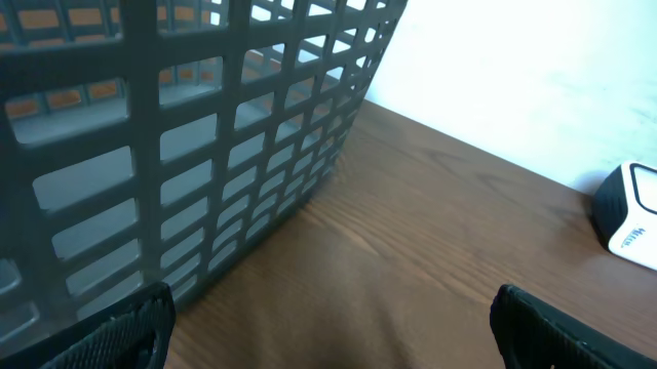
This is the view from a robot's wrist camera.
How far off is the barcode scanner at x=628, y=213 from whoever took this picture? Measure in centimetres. 40.3
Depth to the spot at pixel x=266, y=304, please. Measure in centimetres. 25.8
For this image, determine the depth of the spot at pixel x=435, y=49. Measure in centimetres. 52.5
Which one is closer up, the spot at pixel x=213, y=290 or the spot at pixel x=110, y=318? spot at pixel x=110, y=318
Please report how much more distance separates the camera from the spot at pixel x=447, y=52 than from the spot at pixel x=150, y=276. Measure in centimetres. 36.6
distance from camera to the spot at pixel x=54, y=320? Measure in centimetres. 11.9
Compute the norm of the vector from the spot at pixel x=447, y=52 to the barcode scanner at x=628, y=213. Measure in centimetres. 32.5
